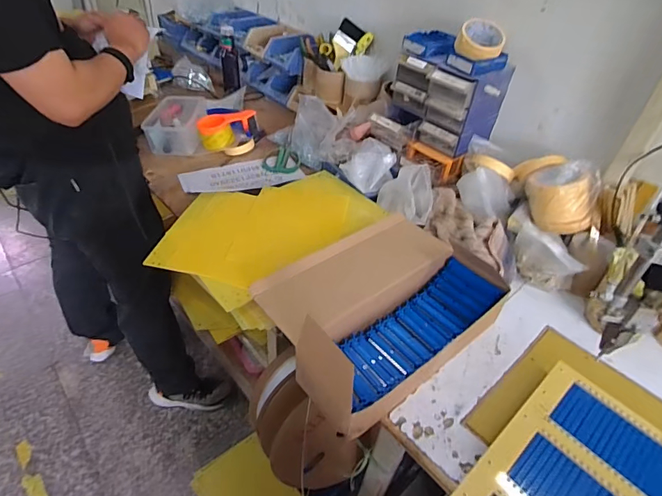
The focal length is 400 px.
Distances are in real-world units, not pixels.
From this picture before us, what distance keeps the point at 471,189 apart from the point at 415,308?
0.331 meters

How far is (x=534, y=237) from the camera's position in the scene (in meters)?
0.821

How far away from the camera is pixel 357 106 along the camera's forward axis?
1.178m

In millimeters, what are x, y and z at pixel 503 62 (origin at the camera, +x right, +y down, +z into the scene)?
(390, -421, 910)

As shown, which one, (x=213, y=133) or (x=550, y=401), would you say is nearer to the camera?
(x=550, y=401)

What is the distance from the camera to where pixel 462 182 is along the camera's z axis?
36.16 inches

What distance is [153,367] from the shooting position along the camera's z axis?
1.299 metres

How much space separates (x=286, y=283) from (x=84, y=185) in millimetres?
601

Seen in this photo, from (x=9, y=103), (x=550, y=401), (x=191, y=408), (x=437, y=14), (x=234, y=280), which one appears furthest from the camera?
(x=191, y=408)

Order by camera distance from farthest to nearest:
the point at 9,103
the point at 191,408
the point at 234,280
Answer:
the point at 191,408, the point at 9,103, the point at 234,280

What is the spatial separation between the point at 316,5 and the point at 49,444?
173.4 cm

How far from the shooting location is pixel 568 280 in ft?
2.715

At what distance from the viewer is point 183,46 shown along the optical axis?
184.1 centimetres

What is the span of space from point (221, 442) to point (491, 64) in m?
1.404

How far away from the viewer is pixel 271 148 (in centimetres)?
116.1

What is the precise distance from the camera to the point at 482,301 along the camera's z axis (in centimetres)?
71.7

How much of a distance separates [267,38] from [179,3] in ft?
1.693

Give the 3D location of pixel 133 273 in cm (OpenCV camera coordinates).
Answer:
(-54.6, 7.0, 111.3)

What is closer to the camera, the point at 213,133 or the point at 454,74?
the point at 454,74

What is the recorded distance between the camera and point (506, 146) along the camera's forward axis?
1048mm

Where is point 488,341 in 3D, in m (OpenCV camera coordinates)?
(0.286, 0.170, 0.730)

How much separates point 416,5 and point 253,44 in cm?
62.6

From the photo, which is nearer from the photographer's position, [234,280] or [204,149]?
[234,280]
